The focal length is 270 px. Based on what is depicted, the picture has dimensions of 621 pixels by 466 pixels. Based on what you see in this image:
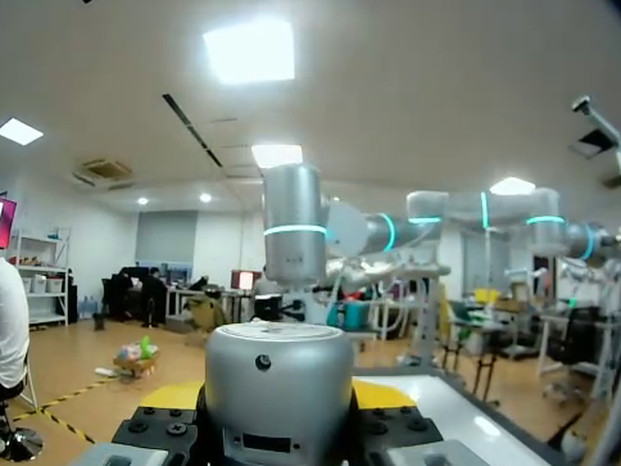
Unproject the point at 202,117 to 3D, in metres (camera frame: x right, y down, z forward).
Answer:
(-1.072, -1.225, 2.469)

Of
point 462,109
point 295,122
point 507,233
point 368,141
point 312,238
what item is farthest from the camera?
point 507,233

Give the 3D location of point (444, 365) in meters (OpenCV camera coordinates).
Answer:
(1.344, 1.224, 2.187)

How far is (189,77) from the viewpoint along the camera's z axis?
1841 millimetres

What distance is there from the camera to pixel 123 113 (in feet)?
6.90

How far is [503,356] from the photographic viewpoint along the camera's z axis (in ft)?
10.08

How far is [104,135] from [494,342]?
229.28 inches

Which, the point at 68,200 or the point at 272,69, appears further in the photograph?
the point at 68,200

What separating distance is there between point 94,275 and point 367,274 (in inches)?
202.93

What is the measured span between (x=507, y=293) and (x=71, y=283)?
7749mm

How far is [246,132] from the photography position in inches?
113.32

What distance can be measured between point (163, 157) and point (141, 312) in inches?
124.55

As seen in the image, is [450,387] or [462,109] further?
[462,109]

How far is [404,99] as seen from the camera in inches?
85.96

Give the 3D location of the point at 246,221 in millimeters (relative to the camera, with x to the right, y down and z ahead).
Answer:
(-1247, -240, 5279)

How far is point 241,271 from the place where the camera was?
4.85 meters

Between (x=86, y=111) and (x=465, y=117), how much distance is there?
3.77 meters

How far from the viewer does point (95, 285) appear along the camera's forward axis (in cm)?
406.6

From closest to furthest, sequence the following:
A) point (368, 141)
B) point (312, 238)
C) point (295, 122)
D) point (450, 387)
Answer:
point (312, 238), point (450, 387), point (295, 122), point (368, 141)

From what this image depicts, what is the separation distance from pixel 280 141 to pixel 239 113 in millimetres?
715

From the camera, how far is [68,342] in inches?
90.22

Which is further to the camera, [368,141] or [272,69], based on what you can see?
[368,141]

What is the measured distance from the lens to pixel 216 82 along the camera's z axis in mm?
1971
